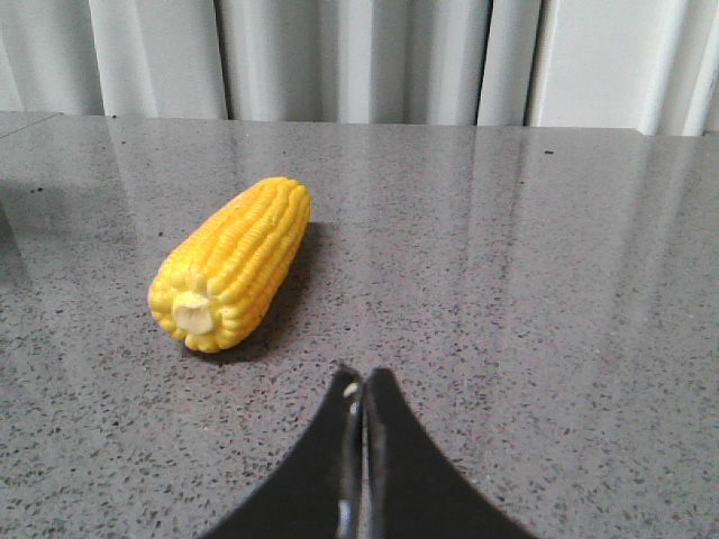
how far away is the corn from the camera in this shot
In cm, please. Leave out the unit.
23.1
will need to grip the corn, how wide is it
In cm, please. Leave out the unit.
4.7
